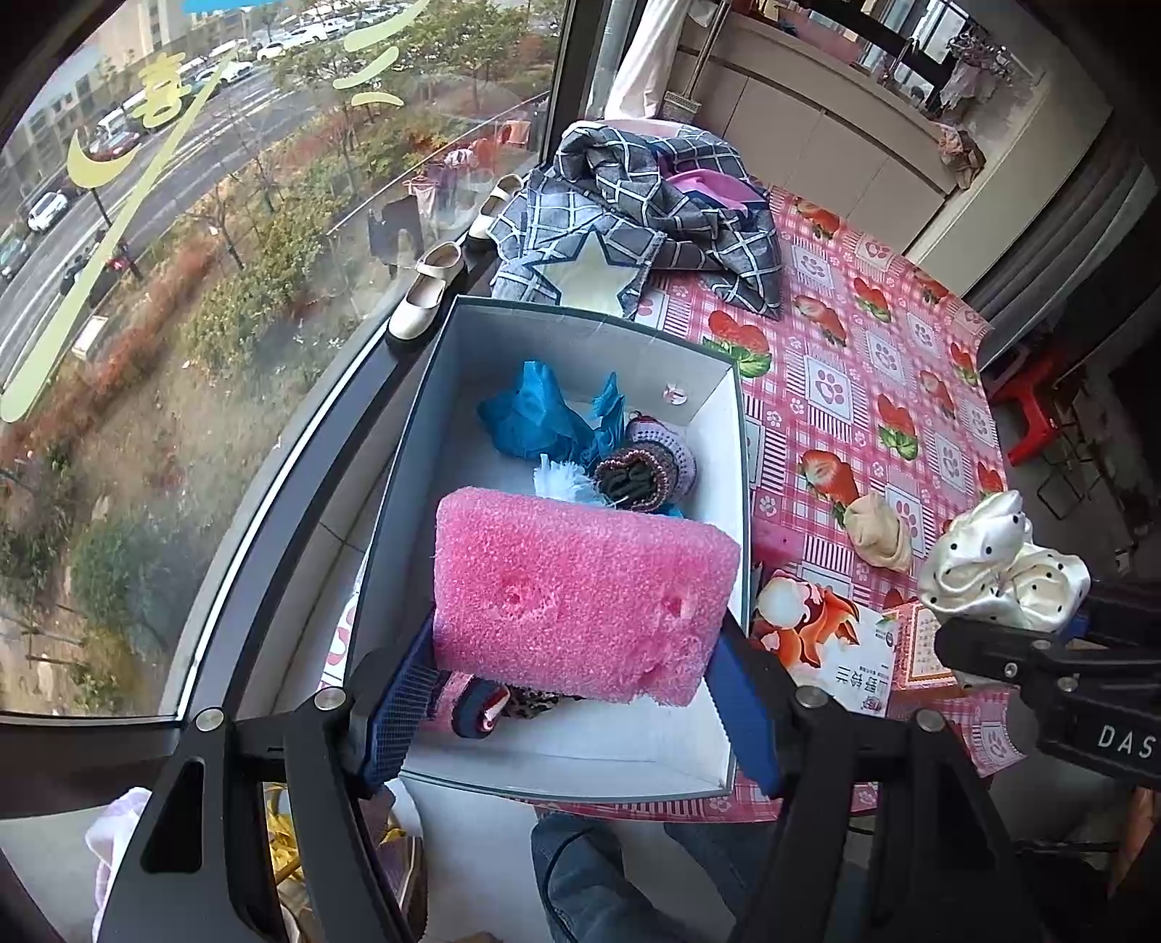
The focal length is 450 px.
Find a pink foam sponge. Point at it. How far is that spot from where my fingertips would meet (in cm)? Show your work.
Where the fingertips would meet: pixel (568, 611), depth ~ 13.1 cm
Pink foam sponge: pixel (586, 600), depth ~ 9.7 cm
Forward = object depth - fingertip depth = 9.7 - 13.1 = -3.4 cm
Right of the fingertips ~ 0.4 cm
Down from the fingertips ~ -1.1 cm
Total distance = sqrt(forward**2 + right**2 + down**2) = sqrt((-3.4)**2 + 0.4**2 + (-1.1)**2) = 3.6 cm
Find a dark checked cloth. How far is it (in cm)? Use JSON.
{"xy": [606, 185], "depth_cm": 40.9}
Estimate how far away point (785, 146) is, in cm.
110.7
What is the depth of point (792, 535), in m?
0.31
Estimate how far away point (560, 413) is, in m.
0.29
